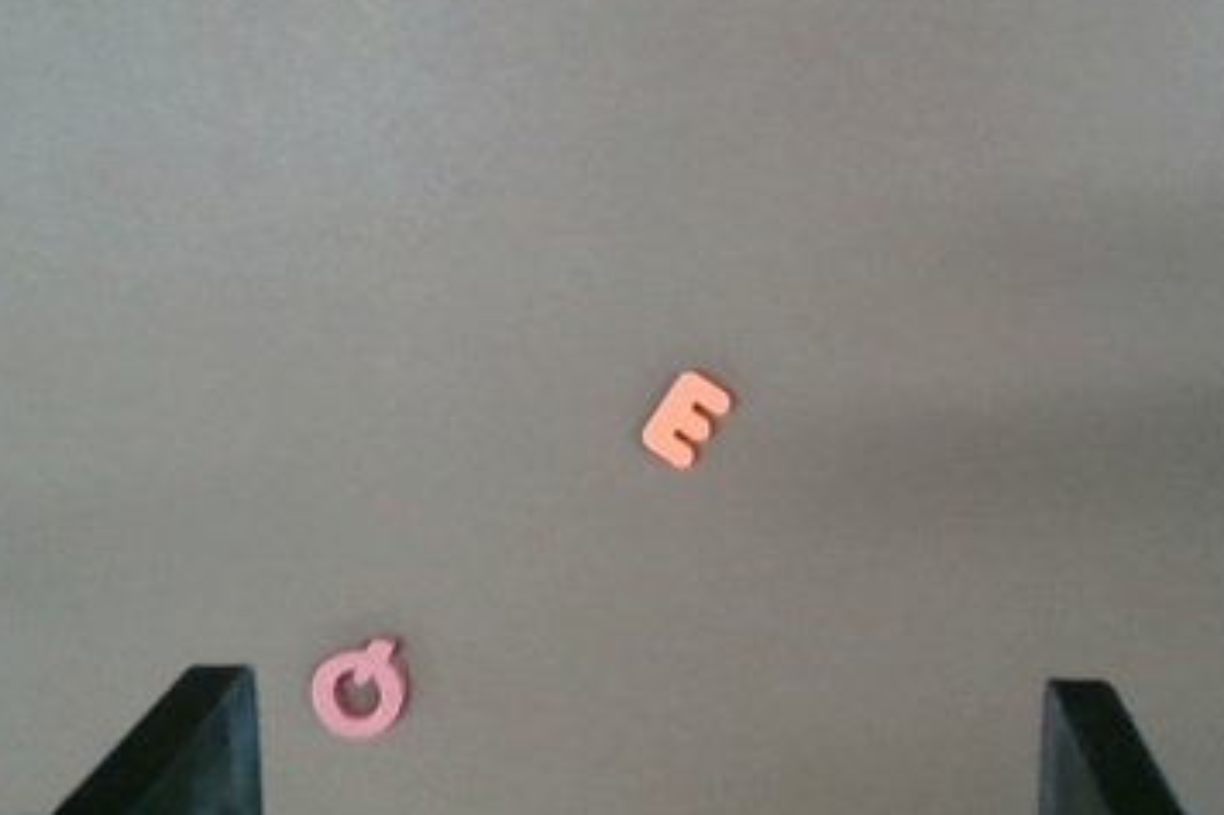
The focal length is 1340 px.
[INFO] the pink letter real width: 33 mm
